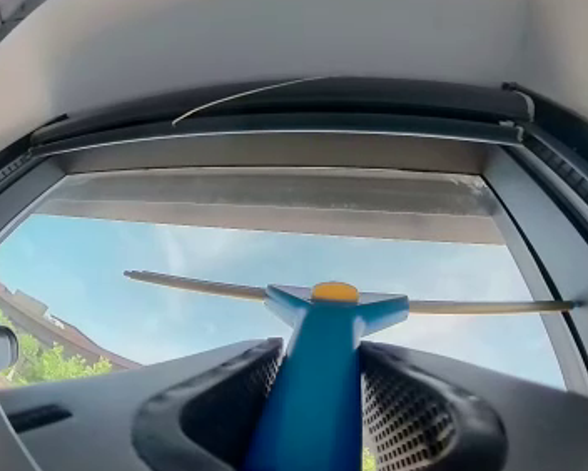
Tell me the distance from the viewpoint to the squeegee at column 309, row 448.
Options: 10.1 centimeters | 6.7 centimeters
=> 6.7 centimeters
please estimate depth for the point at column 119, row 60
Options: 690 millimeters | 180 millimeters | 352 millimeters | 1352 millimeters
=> 352 millimeters
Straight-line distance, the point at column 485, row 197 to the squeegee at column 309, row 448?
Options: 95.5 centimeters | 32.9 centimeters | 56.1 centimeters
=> 32.9 centimeters
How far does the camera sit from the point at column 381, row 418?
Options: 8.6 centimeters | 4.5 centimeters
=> 8.6 centimeters
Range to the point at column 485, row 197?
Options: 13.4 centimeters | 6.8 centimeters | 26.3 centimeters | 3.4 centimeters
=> 26.3 centimeters
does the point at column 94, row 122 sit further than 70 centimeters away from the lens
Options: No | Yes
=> No
